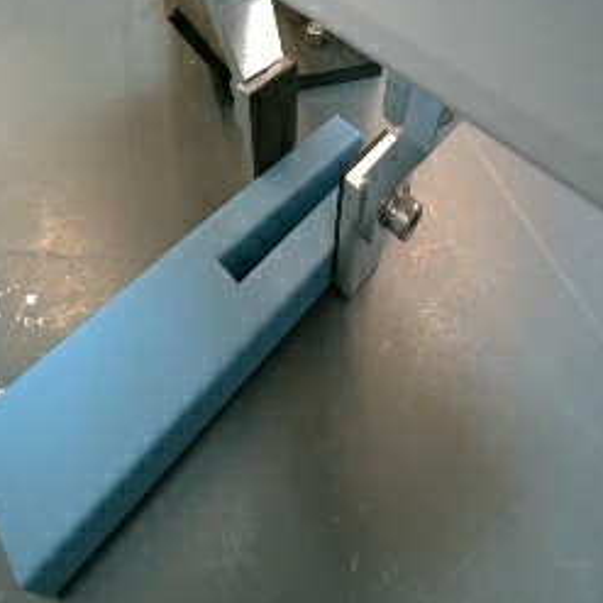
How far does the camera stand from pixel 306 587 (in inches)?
3.83

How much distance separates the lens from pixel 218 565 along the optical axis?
0.098 meters

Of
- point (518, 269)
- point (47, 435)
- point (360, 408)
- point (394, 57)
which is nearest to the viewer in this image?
point (394, 57)

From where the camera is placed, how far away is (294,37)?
20.7cm

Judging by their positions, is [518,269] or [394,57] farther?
[518,269]

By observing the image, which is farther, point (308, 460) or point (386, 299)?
point (386, 299)

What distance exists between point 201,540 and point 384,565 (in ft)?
0.160

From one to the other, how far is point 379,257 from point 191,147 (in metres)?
0.095

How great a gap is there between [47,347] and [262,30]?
107 mm

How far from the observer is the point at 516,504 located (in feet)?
0.356

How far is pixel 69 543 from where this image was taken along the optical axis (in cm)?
8.6

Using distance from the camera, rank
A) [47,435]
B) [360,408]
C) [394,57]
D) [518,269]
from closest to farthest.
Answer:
[394,57], [47,435], [360,408], [518,269]

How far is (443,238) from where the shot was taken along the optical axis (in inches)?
6.06

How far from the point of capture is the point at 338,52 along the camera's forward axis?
0.663 ft

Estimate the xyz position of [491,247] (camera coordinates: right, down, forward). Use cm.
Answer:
(7.6, -1.6, 15.2)

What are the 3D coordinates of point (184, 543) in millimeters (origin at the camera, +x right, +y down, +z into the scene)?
(-31, 48, 100)

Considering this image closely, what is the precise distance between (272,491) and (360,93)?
156mm

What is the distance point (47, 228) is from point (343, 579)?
144mm

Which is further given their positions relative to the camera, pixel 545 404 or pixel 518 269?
pixel 518 269

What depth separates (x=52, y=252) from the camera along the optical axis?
0.142 meters

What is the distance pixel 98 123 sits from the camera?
0.179 metres

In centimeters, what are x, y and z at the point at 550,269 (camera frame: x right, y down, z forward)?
(9.7, -0.9, 14.9)

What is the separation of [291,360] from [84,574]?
72mm
